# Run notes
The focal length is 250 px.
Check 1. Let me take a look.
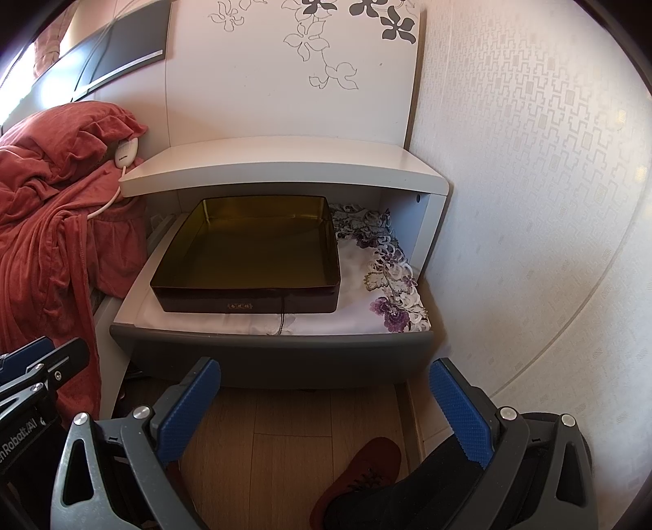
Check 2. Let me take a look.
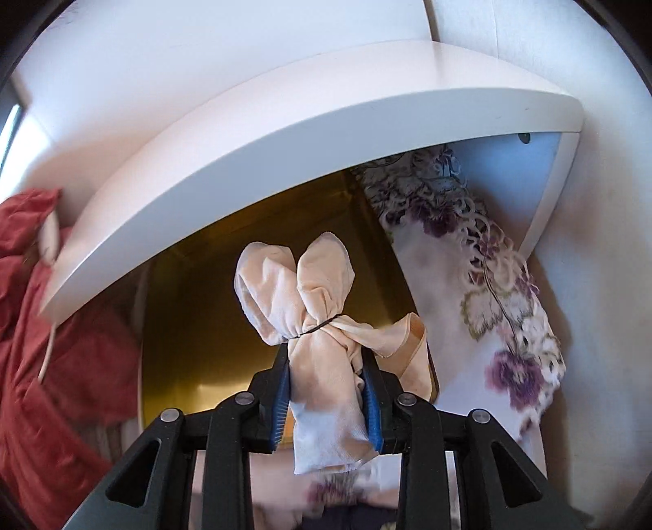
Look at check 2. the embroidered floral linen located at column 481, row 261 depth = 183 millimeters
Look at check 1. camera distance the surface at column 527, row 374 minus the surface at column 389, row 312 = -153 millimeters
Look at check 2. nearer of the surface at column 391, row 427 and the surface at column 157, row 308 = the surface at column 391, row 427
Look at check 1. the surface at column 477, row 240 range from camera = 282 millimeters
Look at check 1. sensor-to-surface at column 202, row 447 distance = 365 millimeters
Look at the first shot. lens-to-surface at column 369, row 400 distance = 476 millimeters
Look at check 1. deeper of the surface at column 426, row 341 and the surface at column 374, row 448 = the surface at column 374, row 448
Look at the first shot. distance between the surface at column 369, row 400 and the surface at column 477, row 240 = 377 millimeters
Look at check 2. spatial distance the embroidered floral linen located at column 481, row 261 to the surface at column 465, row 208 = 58 millimeters
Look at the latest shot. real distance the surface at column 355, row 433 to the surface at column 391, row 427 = 21 millimeters
